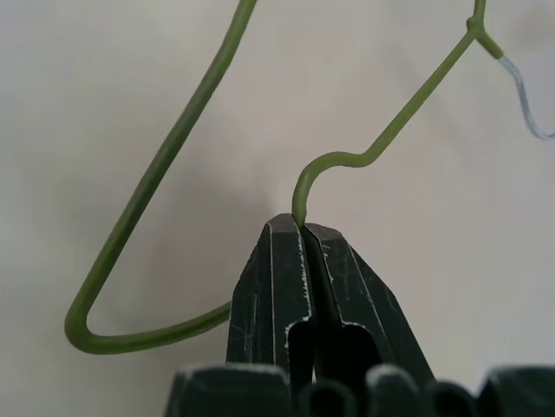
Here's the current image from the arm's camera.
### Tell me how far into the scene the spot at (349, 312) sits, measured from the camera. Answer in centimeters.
6.0

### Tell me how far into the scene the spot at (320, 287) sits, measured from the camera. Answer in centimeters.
6.7

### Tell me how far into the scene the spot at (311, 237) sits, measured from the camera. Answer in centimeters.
7.8

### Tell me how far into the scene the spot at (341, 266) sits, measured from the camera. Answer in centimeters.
6.8

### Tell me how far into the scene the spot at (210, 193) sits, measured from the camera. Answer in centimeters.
13.9

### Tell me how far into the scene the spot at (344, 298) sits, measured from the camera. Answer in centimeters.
6.2

